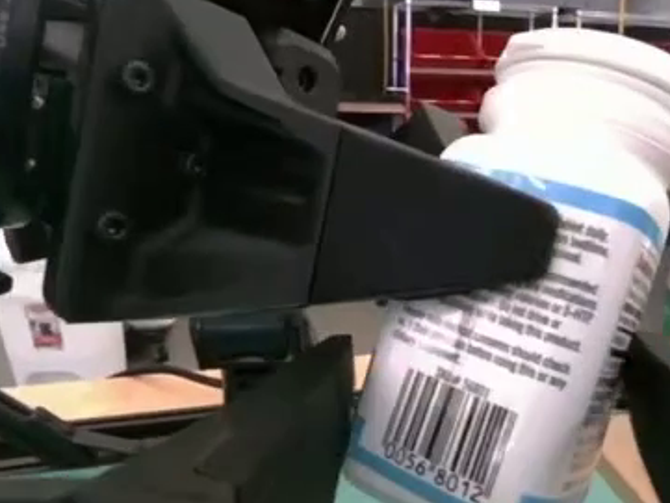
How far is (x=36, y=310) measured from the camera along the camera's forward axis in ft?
7.276

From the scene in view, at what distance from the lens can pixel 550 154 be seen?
0.091 meters

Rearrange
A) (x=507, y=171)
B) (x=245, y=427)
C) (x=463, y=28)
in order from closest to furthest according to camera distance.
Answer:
1. (x=245, y=427)
2. (x=507, y=171)
3. (x=463, y=28)

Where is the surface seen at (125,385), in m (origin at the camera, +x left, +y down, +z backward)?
(0.204, 0.133, -0.632)

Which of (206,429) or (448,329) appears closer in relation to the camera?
(206,429)

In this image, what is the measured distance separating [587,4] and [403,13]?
65.04 inches

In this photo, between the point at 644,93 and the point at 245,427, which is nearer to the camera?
the point at 245,427

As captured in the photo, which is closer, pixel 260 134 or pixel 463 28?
pixel 260 134

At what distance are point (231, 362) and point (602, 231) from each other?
1.477ft

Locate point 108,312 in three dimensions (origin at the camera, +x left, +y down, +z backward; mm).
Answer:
(37, 10, -108)

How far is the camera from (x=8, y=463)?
0.506 meters

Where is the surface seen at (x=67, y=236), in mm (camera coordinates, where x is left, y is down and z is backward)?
(42, -2, -103)

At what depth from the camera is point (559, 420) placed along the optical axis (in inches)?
3.46

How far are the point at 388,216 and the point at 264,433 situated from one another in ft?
0.118

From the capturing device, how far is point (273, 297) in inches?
3.82

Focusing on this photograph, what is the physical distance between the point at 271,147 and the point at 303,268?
20mm

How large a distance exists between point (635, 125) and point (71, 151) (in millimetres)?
91

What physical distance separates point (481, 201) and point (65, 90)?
6.9 cm

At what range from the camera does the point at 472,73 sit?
395.9 cm

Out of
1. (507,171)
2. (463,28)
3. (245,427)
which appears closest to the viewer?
(245,427)

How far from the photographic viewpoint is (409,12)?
4.053m

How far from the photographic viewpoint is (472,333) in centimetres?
9.1

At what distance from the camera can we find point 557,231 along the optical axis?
8.6cm
